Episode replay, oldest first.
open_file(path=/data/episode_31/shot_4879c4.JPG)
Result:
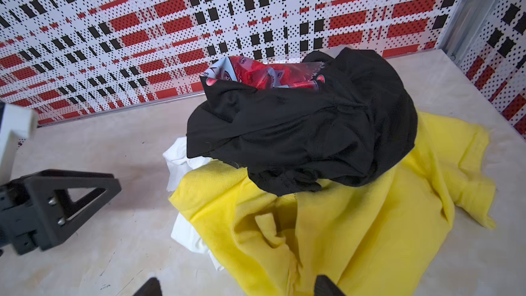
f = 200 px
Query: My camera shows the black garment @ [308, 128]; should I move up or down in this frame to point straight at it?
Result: up
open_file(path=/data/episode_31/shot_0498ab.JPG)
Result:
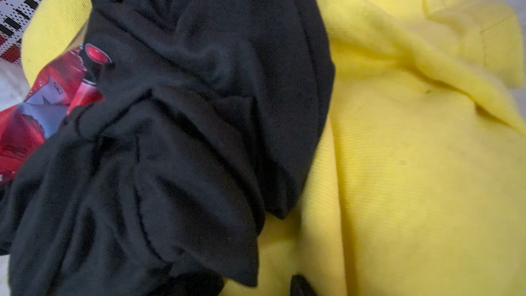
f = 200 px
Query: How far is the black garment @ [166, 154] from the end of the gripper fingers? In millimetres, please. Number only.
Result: 67
